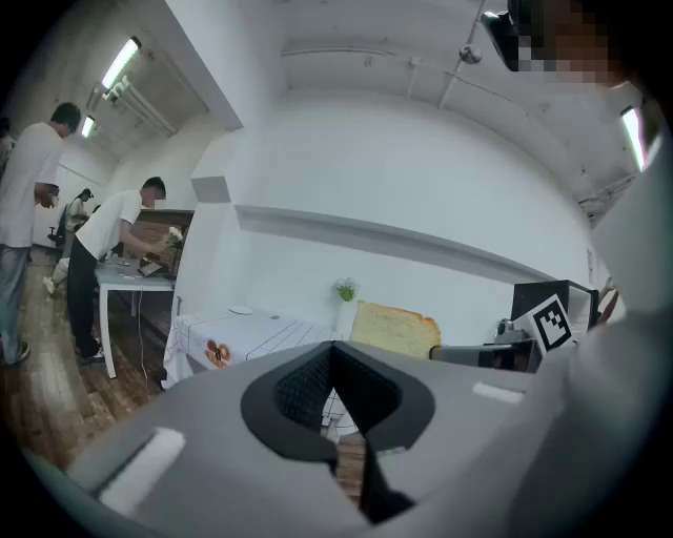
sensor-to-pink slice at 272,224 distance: not visible
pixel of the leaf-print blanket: no leaf-print blanket in this image
bread slice position in the image: 396,330
